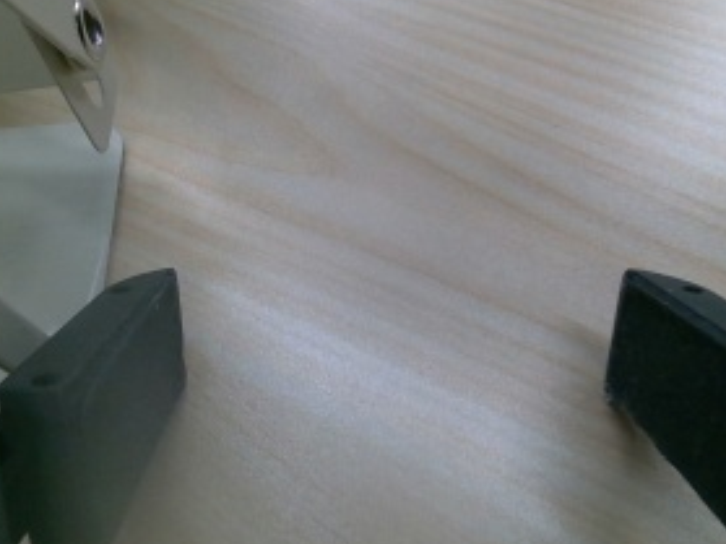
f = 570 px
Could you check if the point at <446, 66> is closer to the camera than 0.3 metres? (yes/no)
Yes

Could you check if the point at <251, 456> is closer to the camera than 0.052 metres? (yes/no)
No

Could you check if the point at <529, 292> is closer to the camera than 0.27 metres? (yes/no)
Yes

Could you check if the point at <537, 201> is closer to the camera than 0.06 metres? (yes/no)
No

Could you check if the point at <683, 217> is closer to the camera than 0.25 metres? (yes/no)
Yes

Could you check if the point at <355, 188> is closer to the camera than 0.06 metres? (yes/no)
No

